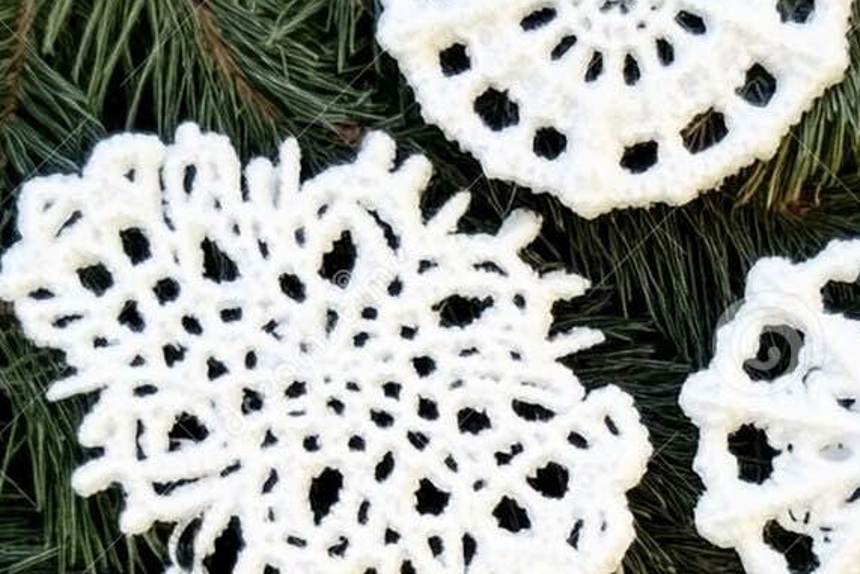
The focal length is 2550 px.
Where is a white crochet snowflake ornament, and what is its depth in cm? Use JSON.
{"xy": [326, 372], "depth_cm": 41.8}
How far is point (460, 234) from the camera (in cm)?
42.4
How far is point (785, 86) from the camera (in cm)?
41.1
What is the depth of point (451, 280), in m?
0.420
